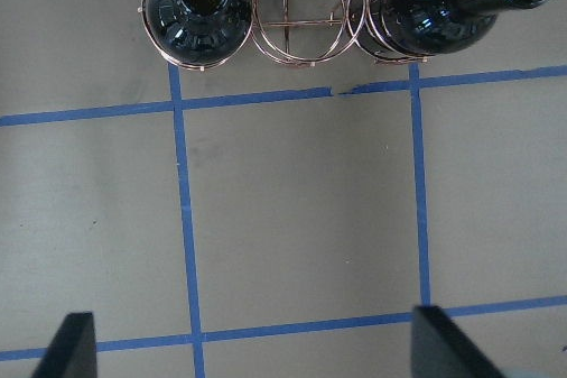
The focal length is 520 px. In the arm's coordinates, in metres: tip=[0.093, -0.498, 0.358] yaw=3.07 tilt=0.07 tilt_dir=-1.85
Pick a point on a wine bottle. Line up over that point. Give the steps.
Wine bottle: pixel (440, 0)
Going straight down, the gripper lands at: (219, 179)
Offset right in the picture ~ 0.141 m
Offset up in the picture ~ 0.135 m
Picture right, in the arm's axes = (cos(yaw), sin(yaw)) = (cos(3.07), sin(3.07)) = (-0.997, 0.072)
Picture up, in the arm's axes = (-sin(yaw), cos(yaw)) = (-0.072, -0.997)
Move = offset right * picture right + offset up * picture up = 0.141 * (-0.997, 0.072) + 0.135 * (-0.072, -0.997) = (-0.150, -0.124) m
Goal = tip + move = (0.093, -0.498) + (-0.150, -0.124) = (-0.057, -0.622) m
Distance to move = sqrt((-0.150)**2 + (-0.124)**2) = 0.195 m
Already lined up (within 0.02 m)? 0.195 >= 0.02, so no
